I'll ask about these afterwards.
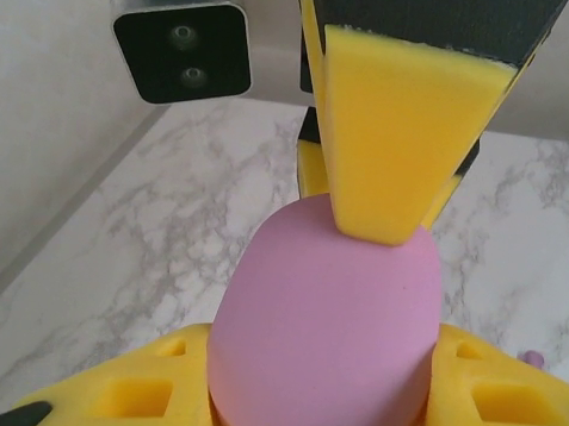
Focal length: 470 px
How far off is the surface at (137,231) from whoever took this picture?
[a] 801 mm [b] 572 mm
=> [b]
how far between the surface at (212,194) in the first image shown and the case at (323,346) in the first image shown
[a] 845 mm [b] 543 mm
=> [b]
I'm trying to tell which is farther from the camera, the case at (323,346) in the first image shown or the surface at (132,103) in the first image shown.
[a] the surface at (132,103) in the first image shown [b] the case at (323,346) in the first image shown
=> [a]
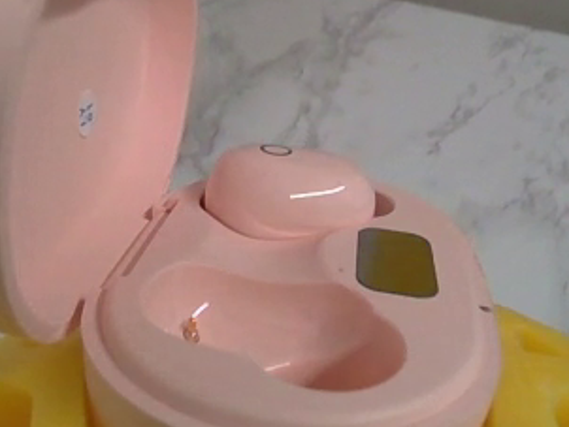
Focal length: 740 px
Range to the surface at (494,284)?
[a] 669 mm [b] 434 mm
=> [b]
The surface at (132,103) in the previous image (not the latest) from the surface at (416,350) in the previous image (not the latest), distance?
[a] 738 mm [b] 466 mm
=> [a]
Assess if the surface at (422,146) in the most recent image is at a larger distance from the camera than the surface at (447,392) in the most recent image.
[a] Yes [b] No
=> [a]
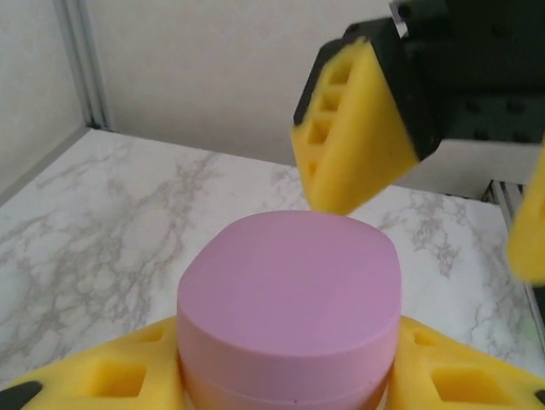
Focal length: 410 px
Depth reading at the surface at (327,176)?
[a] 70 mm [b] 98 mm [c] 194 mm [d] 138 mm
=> [d]
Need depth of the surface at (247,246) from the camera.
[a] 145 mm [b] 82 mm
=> [b]
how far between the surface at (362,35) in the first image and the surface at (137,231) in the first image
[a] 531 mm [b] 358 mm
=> [a]
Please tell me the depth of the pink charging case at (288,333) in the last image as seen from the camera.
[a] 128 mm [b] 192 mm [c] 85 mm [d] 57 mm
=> [d]
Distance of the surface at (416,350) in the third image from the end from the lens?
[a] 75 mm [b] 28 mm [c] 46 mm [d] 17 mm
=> [a]
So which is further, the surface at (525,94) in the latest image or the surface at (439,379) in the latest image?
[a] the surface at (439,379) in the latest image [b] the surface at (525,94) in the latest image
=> [b]
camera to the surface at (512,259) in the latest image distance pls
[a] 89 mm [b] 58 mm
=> [a]
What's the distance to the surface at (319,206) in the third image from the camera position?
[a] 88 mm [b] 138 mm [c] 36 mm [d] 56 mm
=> [b]
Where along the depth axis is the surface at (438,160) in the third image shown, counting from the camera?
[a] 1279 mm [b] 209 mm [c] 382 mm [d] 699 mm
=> [d]
